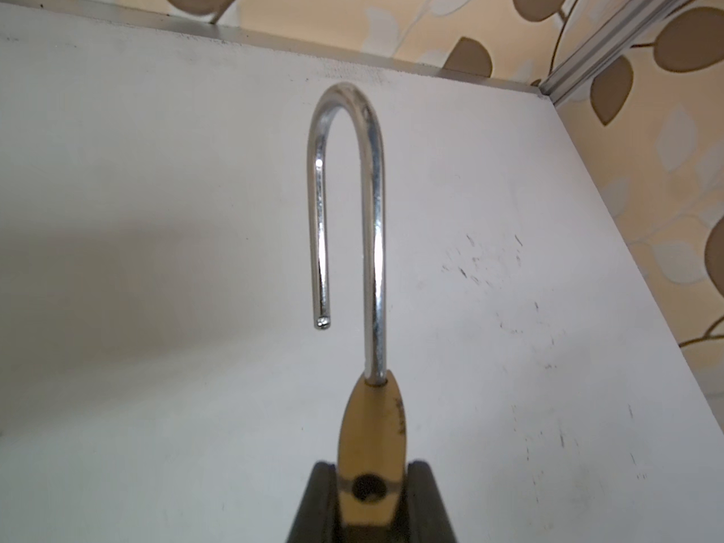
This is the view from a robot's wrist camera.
The depth of the spot at pixel (629,58) exceeds that of the spot at pixel (546,13) by 7 cm.
Relative to the camera, the spot at pixel (720,165) sits at a depth of 46 cm.
In this image, the depth of the spot at pixel (318,26) is roughly 36 cm.
Measured from the camera, the spot at pixel (231,447) is 20 cm away.
Of the spot at pixel (221,498) and the spot at pixel (710,115), the lower depth value goes to the spot at pixel (221,498).
As the crow flies, the spot at pixel (710,115) to the spot at pixel (231,447) is 63 cm.
